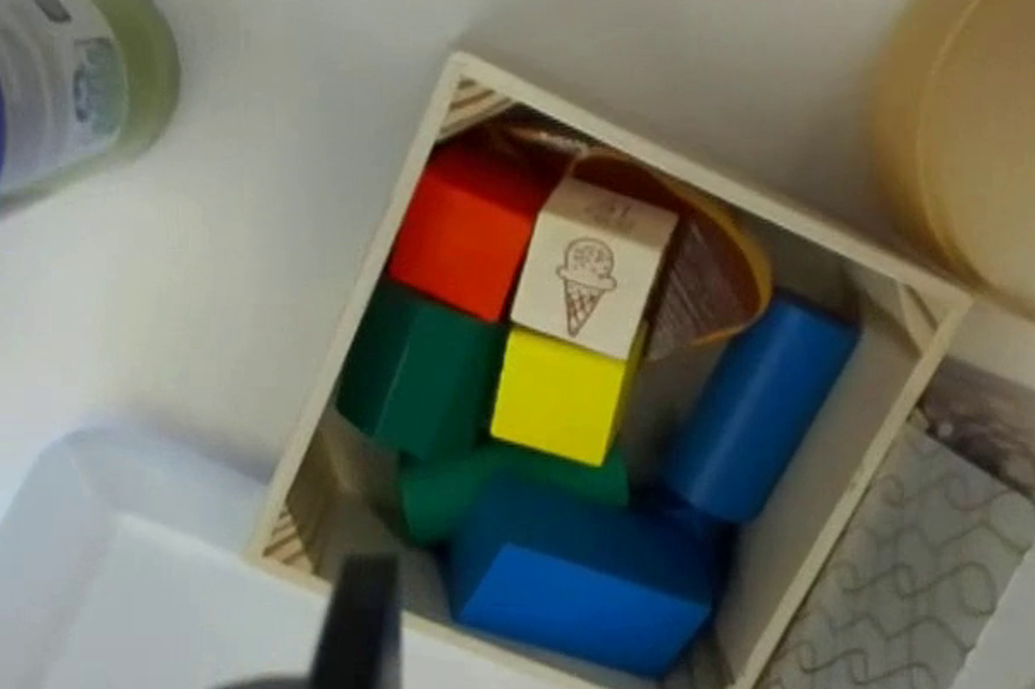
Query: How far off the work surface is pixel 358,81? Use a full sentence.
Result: Pixel 358,81 is 0 millimeters above the work surface.
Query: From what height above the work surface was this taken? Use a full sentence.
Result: The camera is 337 millimeters above the work surface.
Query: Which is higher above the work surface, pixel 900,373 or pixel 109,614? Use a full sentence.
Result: The one that's higher is pixel 900,373.
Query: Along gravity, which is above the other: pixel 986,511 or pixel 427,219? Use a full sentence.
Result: Of pixel 986,511 and pixel 427,219, pixel 986,511 is higher.
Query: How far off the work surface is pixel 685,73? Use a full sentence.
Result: Measured up from the work surface, pixel 685,73 is at 0 millimeters.
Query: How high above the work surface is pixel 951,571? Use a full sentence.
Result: Relative to the work surface, the height of pixel 951,571 is 80 millimeters.
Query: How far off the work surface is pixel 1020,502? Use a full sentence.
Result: Relative to the work surface, the height of pixel 1020,502 is 92 millimeters.
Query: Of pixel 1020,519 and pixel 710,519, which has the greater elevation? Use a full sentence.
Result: Of pixel 1020,519 and pixel 710,519, pixel 1020,519 is higher.
